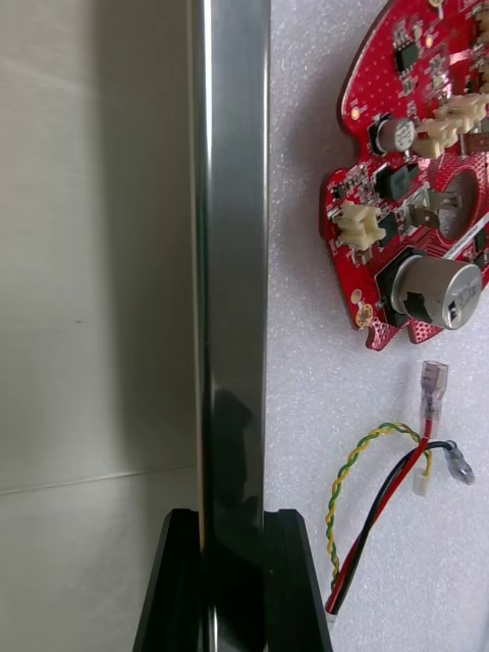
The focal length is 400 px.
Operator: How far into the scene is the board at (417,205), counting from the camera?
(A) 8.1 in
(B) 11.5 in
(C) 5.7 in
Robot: (C) 5.7 in
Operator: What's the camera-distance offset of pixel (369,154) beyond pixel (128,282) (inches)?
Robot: 1.1 in
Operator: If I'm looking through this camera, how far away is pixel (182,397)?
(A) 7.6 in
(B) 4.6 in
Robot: (B) 4.6 in
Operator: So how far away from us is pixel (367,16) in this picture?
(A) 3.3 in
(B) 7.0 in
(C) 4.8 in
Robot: (C) 4.8 in
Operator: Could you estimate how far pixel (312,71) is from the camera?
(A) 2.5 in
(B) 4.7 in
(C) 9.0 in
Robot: (B) 4.7 in
